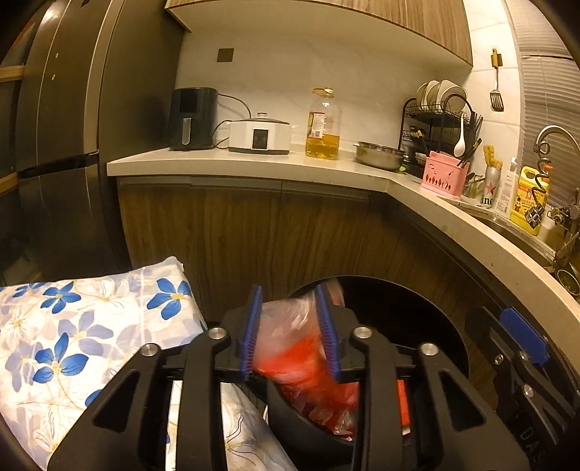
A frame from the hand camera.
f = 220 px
If I'm looking through this camera, how far away is the spot at (346, 137) (cm)? Return JSON. Answer: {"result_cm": 111.8}
Which has the larger depth value, the black trash bin at (450, 326) or the spot at (358, 191)? Return JSON. Answer: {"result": "spot at (358, 191)"}
Tell me which of the spot at (440, 297) and the spot at (357, 120) sits nearer to the lens. Return JSON. Answer: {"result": "spot at (440, 297)"}
Is it the spot at (359, 82) or the spot at (203, 91) that's farther from the camera? Return JSON. Answer: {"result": "spot at (359, 82)"}
depth of the spot at (455, 142)
Give it in cm. Return JSON. Answer: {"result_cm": 80.0}
How far do you reckon the spot at (203, 91) is from the black trash bin at (450, 326) (cm)? Return JSON. Answer: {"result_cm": 113.1}
How far does the spot at (440, 297) sit from the spot at (358, 191) (cm)? Return JSON. Answer: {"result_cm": 41.8}
